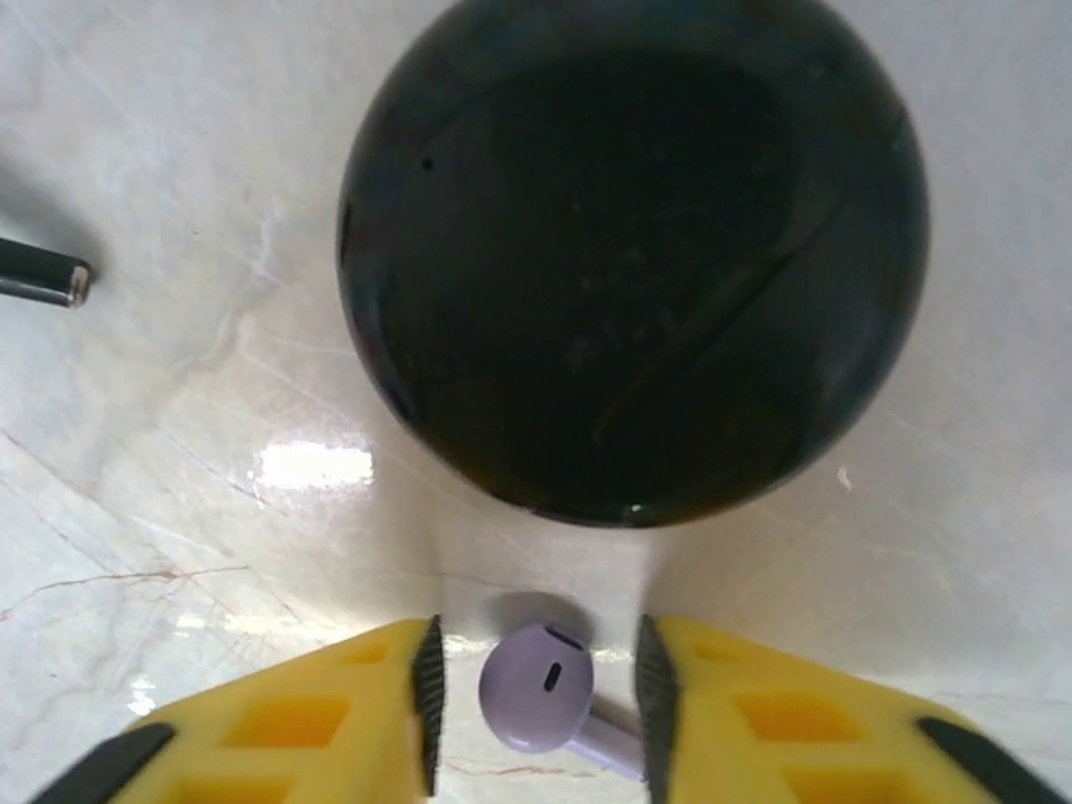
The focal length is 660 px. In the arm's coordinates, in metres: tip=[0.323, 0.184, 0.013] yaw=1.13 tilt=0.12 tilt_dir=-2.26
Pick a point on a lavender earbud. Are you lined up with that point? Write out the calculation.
Lavender earbud: at (538, 677)
Spot straight below the gripper: (538, 652)
Error right in the picture ≈ 0.001 m
Error up in the picture ≈ 0.000 m
Picture right, in the arm's axes = (cos(yaw), sin(yaw)) = (cos(1.13), sin(1.13)) = (0.427, 0.904)
Picture up, in the arm's axes = (-sin(yaw), cos(yaw)) = (-0.904, 0.427)
Move = error right × picture right + error up × picture up = 0.001 × (0.427, 0.904) + 0.000 × (-0.904, 0.427) = (0.000, 0.001) m
Goal = tip + move = (0.323, 0.184) + (0.000, 0.001) = (0.323, 0.185) m
Length of the move = √(0.000² + 0.001²) = 0.001 m
Lined up (within 0.02 m)? 0.001 < 0.02, so yes
